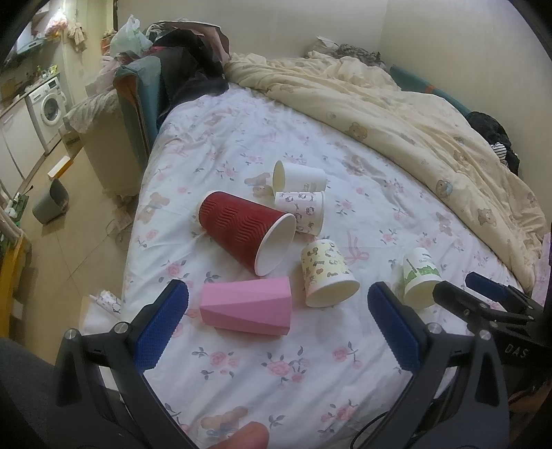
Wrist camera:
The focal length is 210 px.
Operator: With respect to the red ribbed cup at (x=255, y=232), what is the relative position of the white paper cup at (x=420, y=273) along the camera's left/right, up/down and forward/back axes?
A. right 22.8 cm / down 6.2 cm / forward 1.1 cm B. left 22.8 cm / down 6.2 cm / forward 1.1 cm C. left 22.8 cm / up 6.2 cm / forward 1.1 cm D. right 22.8 cm / up 6.2 cm / forward 1.1 cm
Robot: A
Operator: So the gripper opens to 4 cm. Is the red ribbed cup at (x=255, y=232) narrow enough for it?
A. Yes B. No
Robot: B
Operator: In the photo, is the white paper cup at (x=420, y=273) right or left of the yellow patterned cup at (x=330, y=283)?
A. right B. left
Robot: A
Operator: Can you confirm whether the yellow patterned cup at (x=330, y=283) is narrower than 4 cm?
A. Yes B. No
Robot: B
